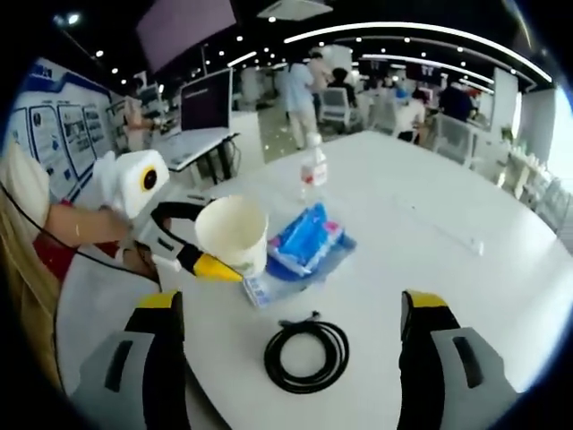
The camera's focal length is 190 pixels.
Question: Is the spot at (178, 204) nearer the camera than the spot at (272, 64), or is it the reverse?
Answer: The spot at (178, 204)

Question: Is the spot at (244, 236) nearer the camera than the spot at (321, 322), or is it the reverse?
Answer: The spot at (244, 236)

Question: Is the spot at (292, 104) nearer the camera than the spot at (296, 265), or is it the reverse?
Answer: The spot at (296, 265)

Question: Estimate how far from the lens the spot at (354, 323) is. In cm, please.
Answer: 23.7cm

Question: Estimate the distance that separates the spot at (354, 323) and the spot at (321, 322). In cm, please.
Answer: 6.0cm

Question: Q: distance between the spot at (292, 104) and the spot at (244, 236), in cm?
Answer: 278.4cm

